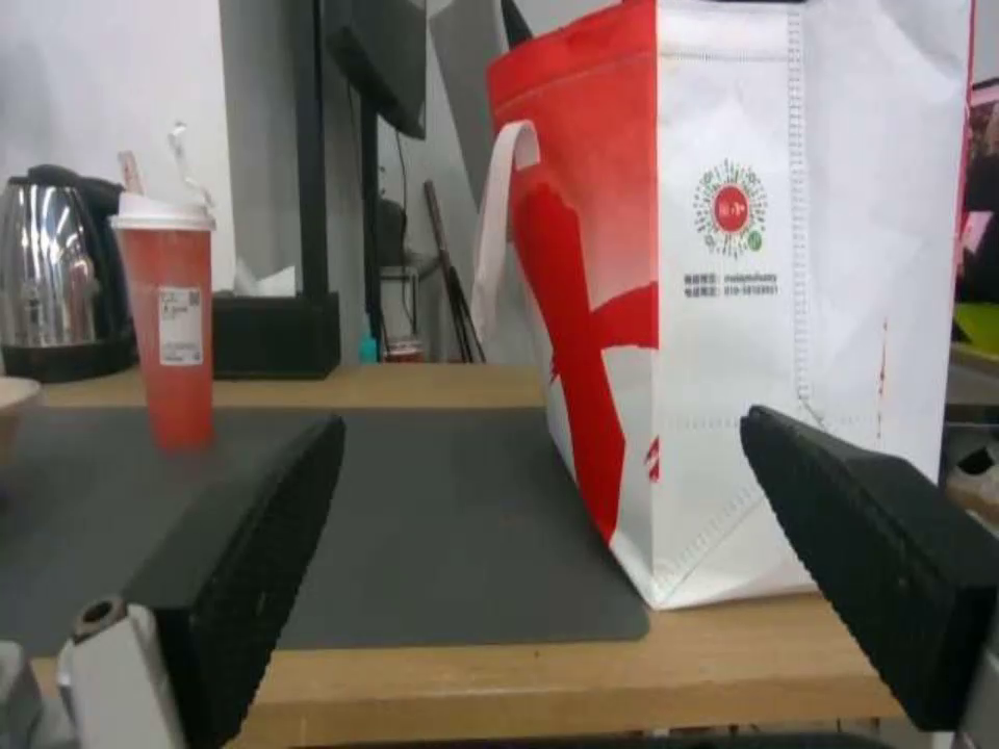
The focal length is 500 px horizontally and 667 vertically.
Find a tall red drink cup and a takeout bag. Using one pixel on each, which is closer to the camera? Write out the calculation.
Tall red drink cup: at (167, 323), depth ≈ 50.1 cm
Takeout bag: at (770, 313), depth ≈ 29.4 cm
Compare the depths: 29.4 < 50.1
Closer to the camera: takeout bag
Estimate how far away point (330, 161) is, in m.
1.18
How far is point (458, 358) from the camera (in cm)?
308.0
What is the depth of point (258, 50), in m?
0.90
